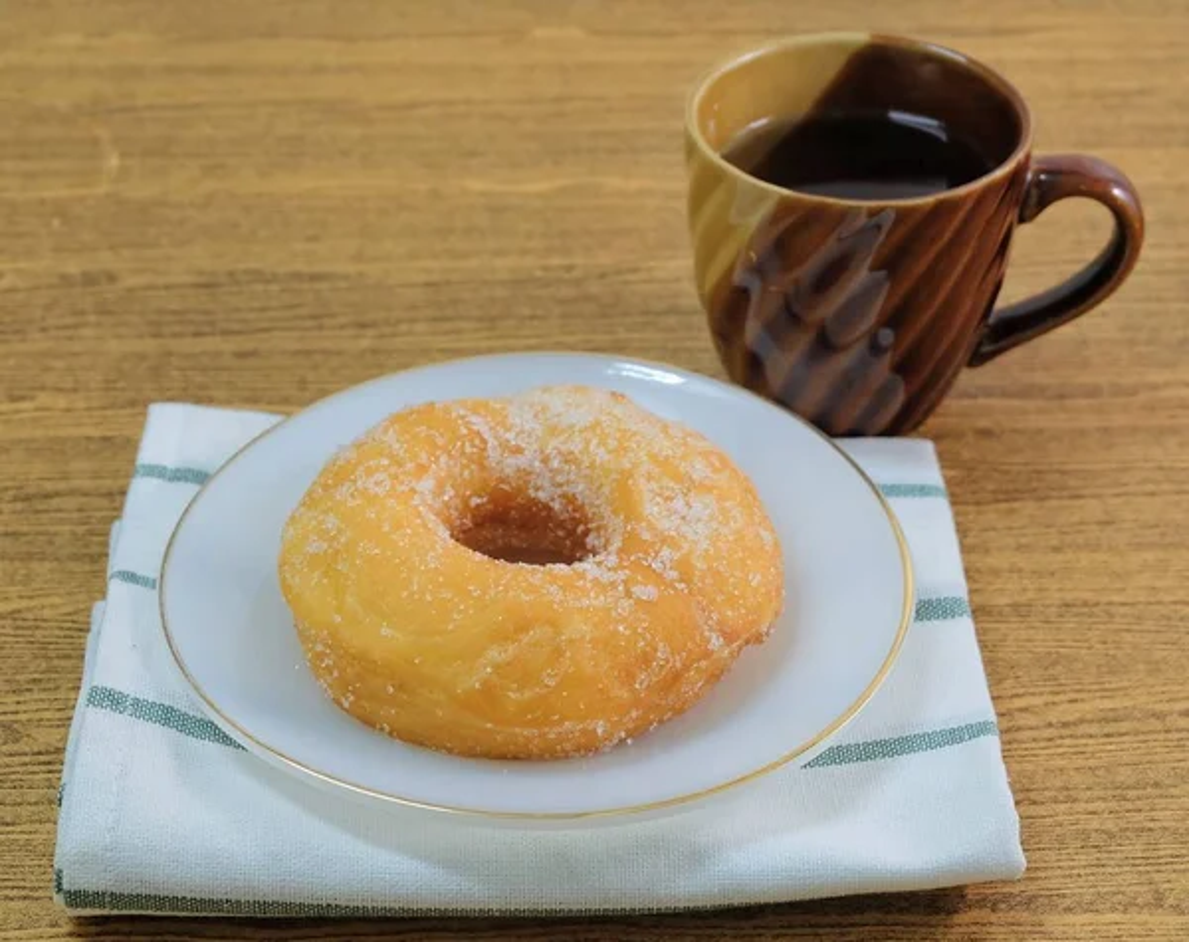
What is the longest measurement of the gold rim on plate at (555, 816)?
0.151m, roughly.
How wide is the donut at (526, 574), so I know how far to open the claw?
My estimate is 0.105m.
To grasp the brown ceramic mug at (876, 260), what opening width is needed?
About 0.115m.
What is the maximum extent of the white napkin?
around 0.192m
i need the depth for the brown ceramic mug at (876, 260)
The brown ceramic mug at (876, 260) sits about 0.518m away.
How long is the mug rim at (876, 40) at its longest point?
Roughly 0.089m at its longest.
Which is farther away in this picture, the mug rim at (876, 40) or the donut at (526, 574)?
That's the mug rim.
